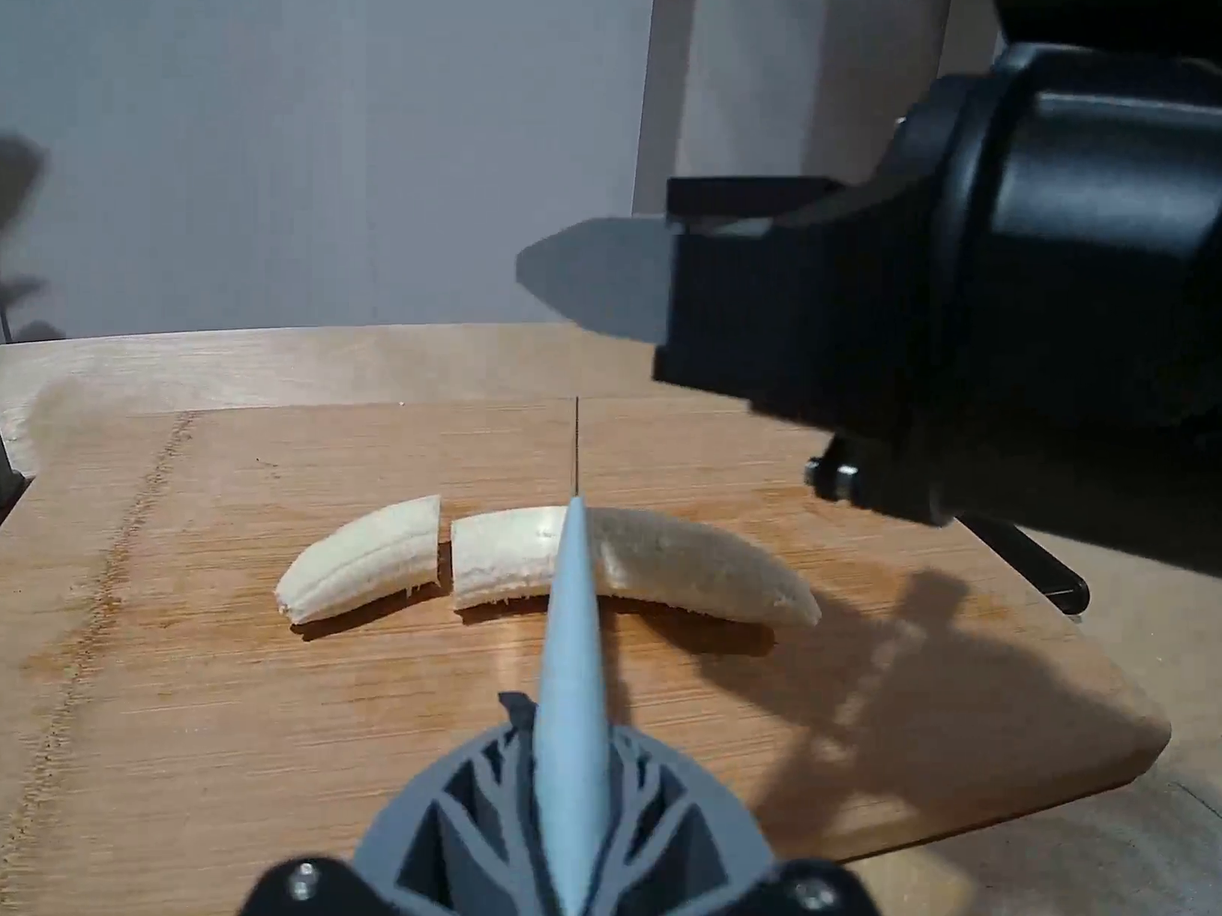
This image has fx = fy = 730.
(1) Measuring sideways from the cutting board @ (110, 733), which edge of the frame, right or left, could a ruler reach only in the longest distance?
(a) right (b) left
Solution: a
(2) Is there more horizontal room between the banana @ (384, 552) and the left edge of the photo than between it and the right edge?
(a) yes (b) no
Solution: b
